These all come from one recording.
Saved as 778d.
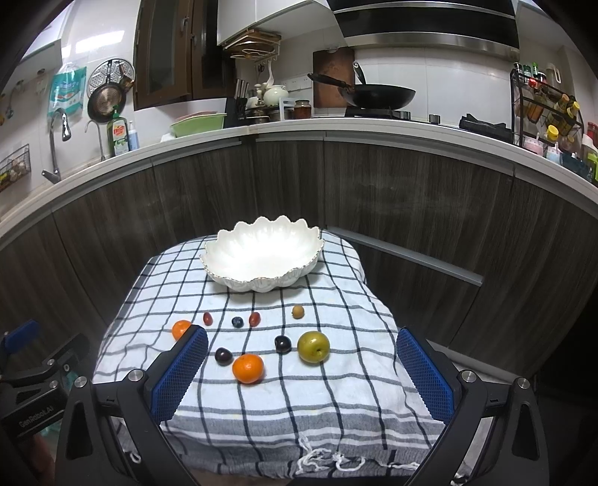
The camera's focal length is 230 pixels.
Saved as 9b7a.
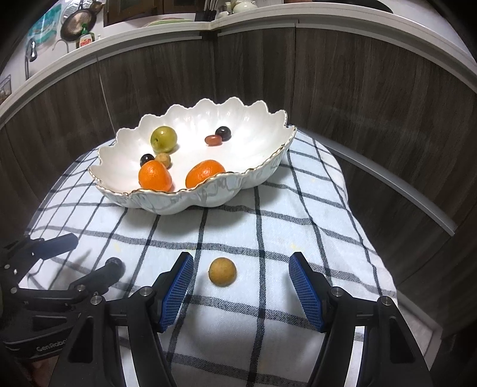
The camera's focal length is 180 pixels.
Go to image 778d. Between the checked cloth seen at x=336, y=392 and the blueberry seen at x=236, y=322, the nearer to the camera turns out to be the checked cloth.
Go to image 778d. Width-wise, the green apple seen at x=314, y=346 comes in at 47 millimeters.
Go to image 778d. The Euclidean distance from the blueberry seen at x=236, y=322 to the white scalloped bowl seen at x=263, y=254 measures 239 millimeters.
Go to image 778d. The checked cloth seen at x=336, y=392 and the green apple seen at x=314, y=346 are 73 millimeters apart.
